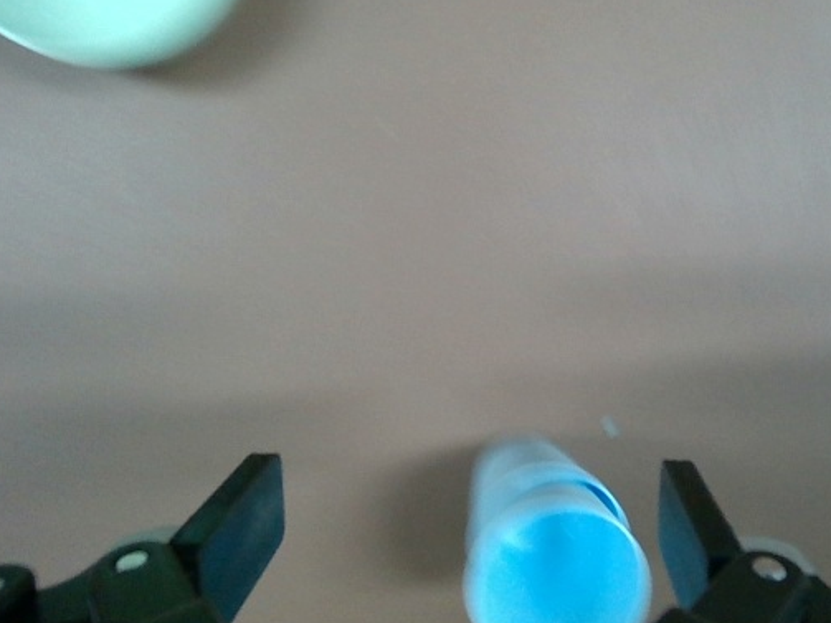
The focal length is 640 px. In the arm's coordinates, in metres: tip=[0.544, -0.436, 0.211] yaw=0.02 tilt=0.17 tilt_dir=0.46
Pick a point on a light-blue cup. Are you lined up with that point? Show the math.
Light-blue cup: at (567, 595)
Where the gripper would land: (438, 354)
Offset right in the picture ≈ 0.055 m
Offset up in the picture ≈ -0.101 m
Picture right, in the arm's axes = (cos(yaw), sin(yaw)) = (cos(0.02), sin(0.02)) = (1.000, 0.020)
Picture up, in the arm's axes = (-sin(yaw), cos(yaw)) = (-0.020, 1.000)
Move = offset right · picture right + offset up · picture up = 0.055 · (1.000, 0.020) + (-0.101) · (-0.020, 1.000) = (0.057, -0.100) m
Target = tip + move = (0.544, -0.436) + (0.057, -0.100) = (0.601, -0.536) m
Length of the move = √(0.057² + (-0.100)²) = 0.115 m
Lined up (within 0.02 m)? 0.115 ≥ 0.02, so no
